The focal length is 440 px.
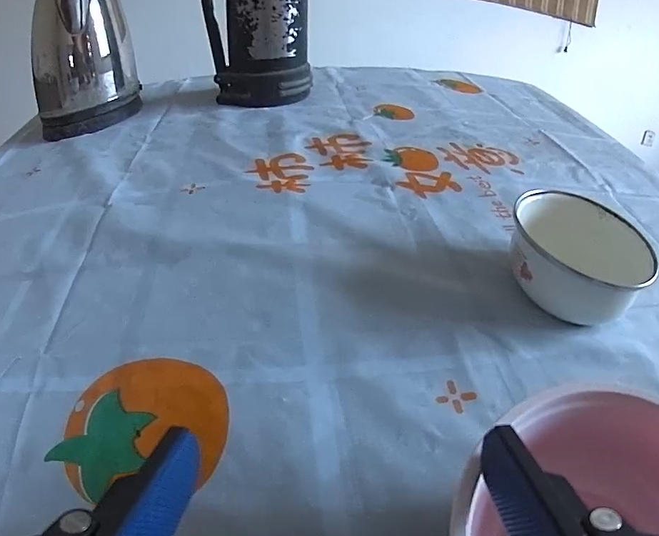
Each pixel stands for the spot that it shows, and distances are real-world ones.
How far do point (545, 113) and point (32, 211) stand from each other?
712mm

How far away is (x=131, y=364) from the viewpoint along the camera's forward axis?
21.9 cm

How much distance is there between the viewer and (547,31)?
5.426 ft

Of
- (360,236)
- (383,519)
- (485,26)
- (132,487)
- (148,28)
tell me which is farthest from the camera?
(485,26)

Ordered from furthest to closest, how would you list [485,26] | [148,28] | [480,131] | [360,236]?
[485,26] > [148,28] > [480,131] > [360,236]

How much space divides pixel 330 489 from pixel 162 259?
19.6 cm

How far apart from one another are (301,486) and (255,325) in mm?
100

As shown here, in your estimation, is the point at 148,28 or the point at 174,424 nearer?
the point at 174,424

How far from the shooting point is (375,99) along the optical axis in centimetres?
58.4

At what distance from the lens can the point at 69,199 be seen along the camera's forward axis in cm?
36.7

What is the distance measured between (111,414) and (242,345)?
81mm

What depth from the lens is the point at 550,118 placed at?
0.602 m

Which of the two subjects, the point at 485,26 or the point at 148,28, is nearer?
the point at 148,28

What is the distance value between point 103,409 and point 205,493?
0.074 meters

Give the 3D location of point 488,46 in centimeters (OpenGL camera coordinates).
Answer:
(70.7, 102.3, -171.3)

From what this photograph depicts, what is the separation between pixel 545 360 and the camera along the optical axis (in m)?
0.226

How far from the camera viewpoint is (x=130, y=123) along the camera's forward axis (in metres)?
0.526

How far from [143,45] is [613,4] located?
2.195 m

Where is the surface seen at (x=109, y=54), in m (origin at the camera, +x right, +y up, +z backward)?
(-0.303, 0.304, -0.500)

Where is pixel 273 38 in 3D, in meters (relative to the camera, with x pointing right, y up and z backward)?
(-0.071, 0.292, -0.498)

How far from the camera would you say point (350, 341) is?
236mm

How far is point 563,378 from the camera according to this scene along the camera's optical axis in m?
0.216

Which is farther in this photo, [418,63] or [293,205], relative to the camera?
[418,63]
